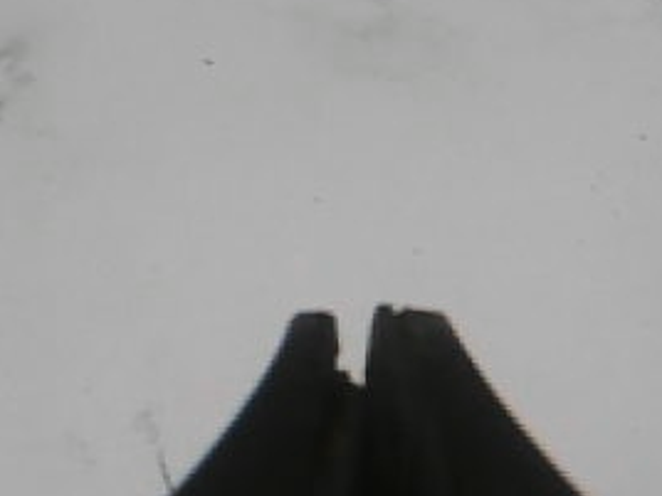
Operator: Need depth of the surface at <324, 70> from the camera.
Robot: 15.9 inches.
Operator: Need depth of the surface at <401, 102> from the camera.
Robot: 15.7 inches.
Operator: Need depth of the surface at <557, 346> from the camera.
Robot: 14.6 inches.
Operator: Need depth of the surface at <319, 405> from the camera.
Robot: 4.0 inches.
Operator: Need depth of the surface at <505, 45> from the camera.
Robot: 15.9 inches.
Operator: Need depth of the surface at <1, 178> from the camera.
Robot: 15.5 inches.
